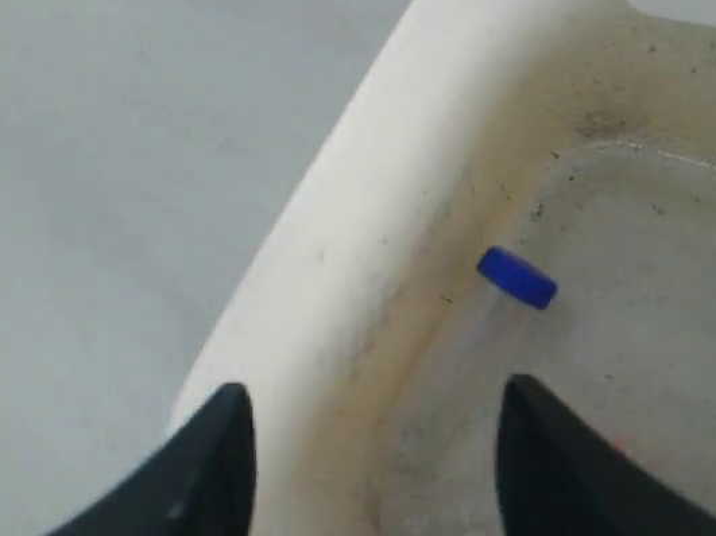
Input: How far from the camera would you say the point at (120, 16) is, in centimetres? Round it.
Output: 53
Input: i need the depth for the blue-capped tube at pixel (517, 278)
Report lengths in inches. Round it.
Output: 11
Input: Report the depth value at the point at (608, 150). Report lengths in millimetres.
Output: 312
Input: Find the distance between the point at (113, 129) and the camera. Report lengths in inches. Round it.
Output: 19
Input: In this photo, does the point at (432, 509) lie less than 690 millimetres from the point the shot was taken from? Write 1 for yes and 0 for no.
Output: 1
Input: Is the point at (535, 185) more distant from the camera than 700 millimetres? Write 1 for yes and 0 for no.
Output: 0
